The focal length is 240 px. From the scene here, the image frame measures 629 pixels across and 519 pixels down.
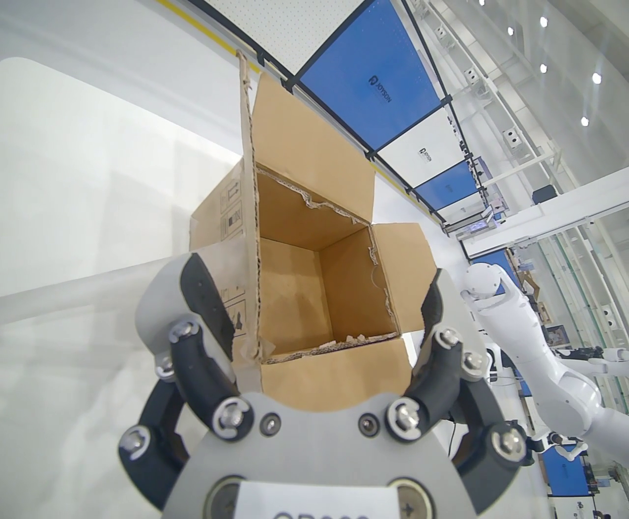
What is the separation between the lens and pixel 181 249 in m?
0.343

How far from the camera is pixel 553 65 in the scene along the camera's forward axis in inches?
185.56

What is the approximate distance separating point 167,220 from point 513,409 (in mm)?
6405

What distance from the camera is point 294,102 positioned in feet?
1.075

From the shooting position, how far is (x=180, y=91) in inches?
49.48

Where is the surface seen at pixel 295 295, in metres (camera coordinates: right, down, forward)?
(-0.051, 0.073, 0.475)

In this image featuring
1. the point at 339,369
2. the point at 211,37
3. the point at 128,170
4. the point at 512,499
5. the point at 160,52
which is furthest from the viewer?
the point at 512,499

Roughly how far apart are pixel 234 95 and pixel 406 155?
2.540 meters

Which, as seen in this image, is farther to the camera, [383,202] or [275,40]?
[383,202]

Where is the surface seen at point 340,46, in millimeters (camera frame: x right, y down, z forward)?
(162, -1813, 1913)

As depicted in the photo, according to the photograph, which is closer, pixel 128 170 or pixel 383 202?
pixel 128 170

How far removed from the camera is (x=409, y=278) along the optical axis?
495mm

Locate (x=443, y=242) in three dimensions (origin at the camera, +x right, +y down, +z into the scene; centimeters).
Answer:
(267.7, -37.9, 507.5)

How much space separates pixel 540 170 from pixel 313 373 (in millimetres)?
8648

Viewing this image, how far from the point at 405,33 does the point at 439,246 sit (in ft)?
11.905

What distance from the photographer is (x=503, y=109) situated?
535.3 centimetres

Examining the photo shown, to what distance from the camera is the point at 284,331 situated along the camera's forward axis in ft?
1.390

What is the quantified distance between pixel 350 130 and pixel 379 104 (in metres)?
0.414

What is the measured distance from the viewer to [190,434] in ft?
0.882

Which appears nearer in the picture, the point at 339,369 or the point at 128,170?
the point at 339,369

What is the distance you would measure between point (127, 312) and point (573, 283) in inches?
372.28

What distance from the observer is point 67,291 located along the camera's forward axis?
234mm

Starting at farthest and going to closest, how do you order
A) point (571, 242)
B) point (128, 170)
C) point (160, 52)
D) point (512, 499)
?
point (571, 242) → point (512, 499) → point (160, 52) → point (128, 170)
